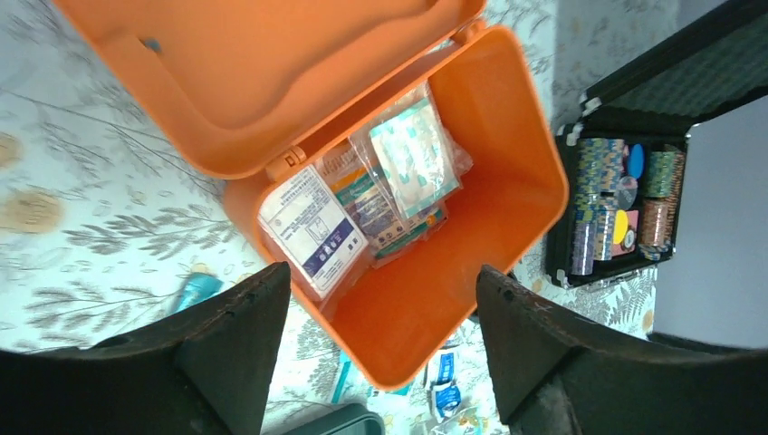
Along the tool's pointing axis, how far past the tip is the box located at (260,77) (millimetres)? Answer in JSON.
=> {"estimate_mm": 117}
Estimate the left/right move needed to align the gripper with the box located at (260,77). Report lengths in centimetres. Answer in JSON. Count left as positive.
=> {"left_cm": 6.7}
